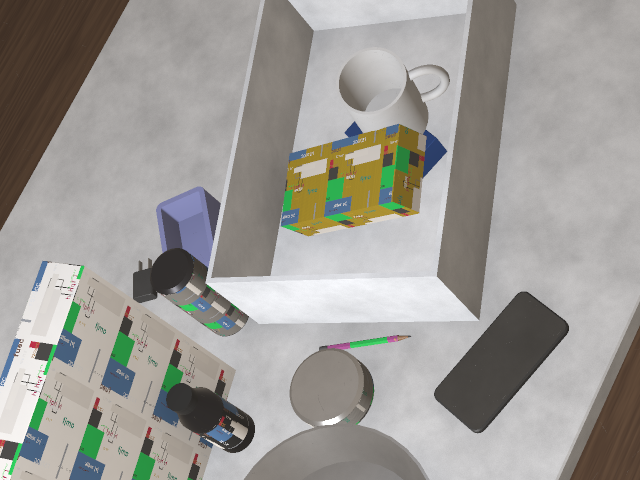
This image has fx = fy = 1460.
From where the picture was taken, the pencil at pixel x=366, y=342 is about five feet away.
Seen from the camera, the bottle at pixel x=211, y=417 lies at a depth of five feet.
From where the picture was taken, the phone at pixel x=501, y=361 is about five feet away.
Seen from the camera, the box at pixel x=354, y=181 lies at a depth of five feet.
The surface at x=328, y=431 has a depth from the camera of five feet.
